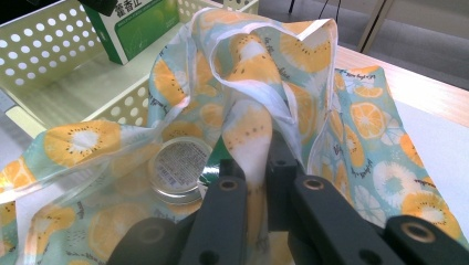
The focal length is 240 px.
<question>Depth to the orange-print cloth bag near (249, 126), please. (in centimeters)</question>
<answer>Its depth is about 9.1 cm.</answer>
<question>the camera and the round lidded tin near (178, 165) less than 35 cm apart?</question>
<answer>yes</answer>
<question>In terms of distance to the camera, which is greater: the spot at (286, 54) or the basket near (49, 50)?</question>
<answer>the basket near (49, 50)</answer>
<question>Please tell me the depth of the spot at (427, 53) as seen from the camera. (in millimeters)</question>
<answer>The spot at (427, 53) sits about 1394 mm away.</answer>
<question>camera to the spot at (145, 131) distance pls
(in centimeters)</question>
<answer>17.9 cm.</answer>
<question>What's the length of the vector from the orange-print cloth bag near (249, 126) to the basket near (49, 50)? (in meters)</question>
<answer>~0.354 m</answer>
